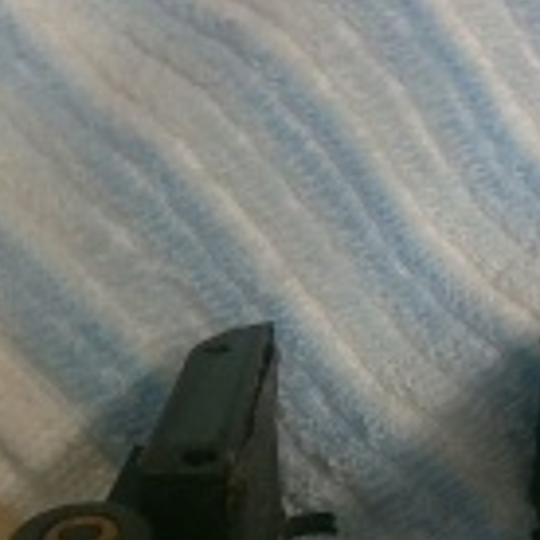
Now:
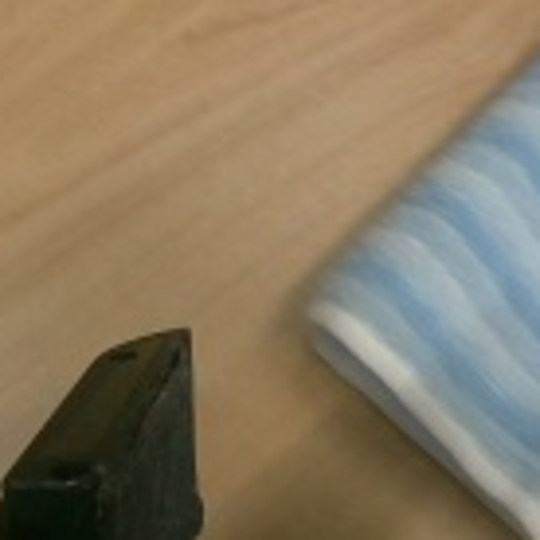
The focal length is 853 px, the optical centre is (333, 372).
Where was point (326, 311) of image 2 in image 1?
hidden
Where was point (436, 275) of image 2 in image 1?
hidden
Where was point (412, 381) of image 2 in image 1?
out of view
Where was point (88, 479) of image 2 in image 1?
on the gripper
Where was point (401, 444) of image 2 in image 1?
out of view
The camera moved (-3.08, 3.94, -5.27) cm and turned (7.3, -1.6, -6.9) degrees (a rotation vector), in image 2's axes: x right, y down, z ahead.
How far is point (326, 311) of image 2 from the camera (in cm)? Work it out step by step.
Same point in image 1: hidden, so can't triangulate
Estimated depth ≈ 16.0 cm
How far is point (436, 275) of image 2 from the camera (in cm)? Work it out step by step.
Same point in image 1: hidden, so can't triangulate
Estimated depth ≈ 16.4 cm
